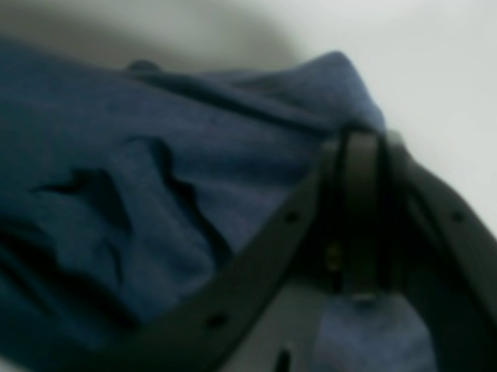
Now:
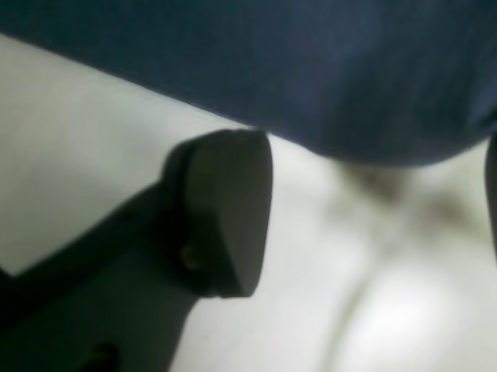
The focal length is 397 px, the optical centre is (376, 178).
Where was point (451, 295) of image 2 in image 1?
out of view
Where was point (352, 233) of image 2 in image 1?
out of view
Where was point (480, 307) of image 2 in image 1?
out of view
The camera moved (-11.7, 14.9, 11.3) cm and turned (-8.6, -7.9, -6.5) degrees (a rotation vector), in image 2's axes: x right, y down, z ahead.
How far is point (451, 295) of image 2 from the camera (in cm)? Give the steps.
Match in image 1: out of view, so can't triangulate
Depth by eye ~ 19.0 cm
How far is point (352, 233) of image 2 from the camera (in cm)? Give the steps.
Match in image 1: out of view, so can't triangulate
Depth by eye ~ 20.0 cm
